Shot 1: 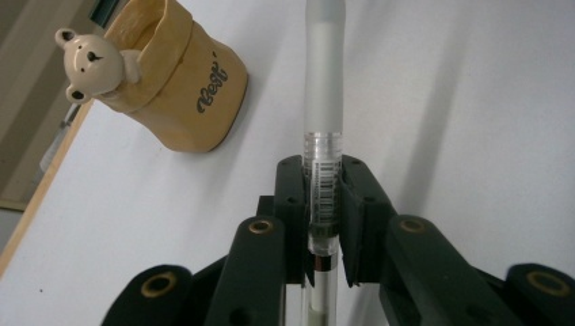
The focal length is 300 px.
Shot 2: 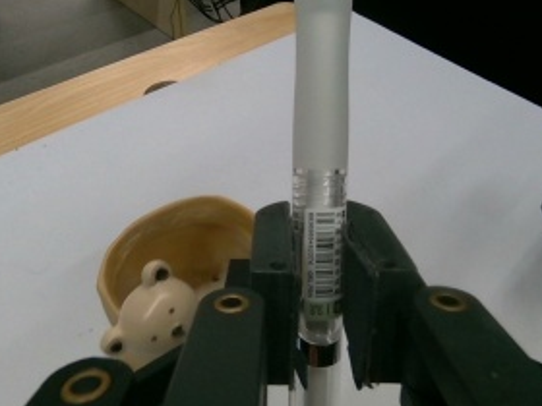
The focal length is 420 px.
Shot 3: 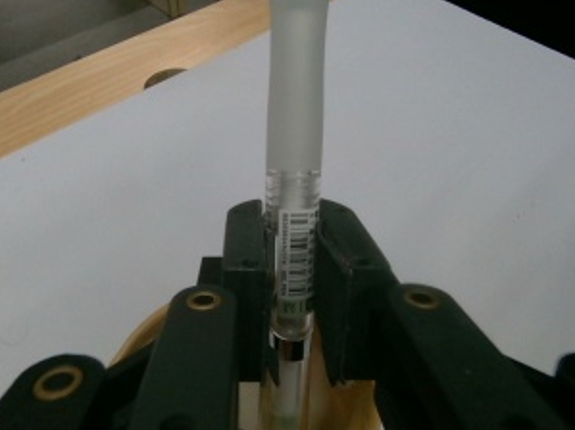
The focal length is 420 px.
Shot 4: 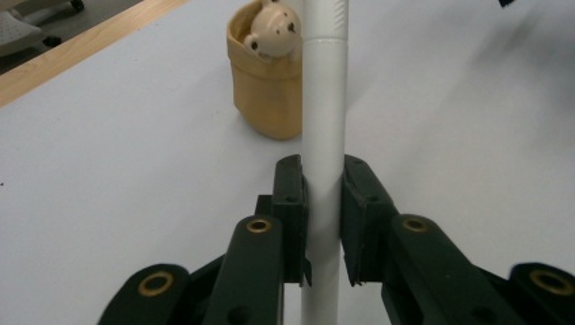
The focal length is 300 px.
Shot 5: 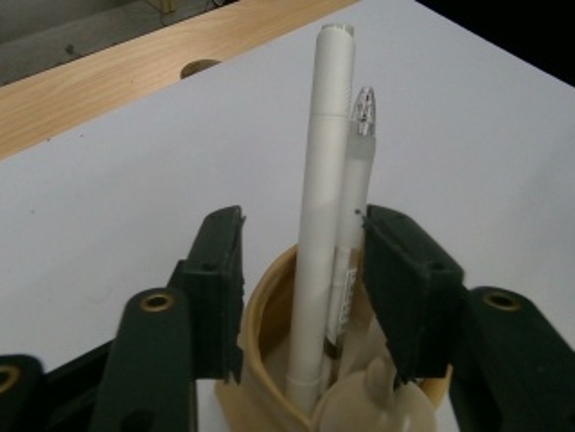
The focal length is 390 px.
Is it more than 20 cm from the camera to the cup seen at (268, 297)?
no

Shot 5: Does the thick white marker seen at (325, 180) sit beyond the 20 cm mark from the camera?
no

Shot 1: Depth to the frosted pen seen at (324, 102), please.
roughly 8.4 cm

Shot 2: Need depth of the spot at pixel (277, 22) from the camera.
roughly 53.6 cm

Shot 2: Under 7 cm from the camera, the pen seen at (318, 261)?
no

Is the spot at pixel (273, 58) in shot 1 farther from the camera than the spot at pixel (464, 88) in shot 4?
no

